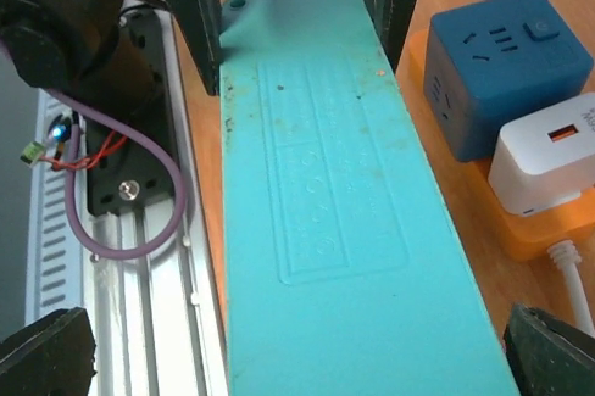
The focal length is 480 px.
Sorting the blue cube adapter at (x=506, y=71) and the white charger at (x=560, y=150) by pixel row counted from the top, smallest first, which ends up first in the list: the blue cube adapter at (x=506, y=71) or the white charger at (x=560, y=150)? the blue cube adapter
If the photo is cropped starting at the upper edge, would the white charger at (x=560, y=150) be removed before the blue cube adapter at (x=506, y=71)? no
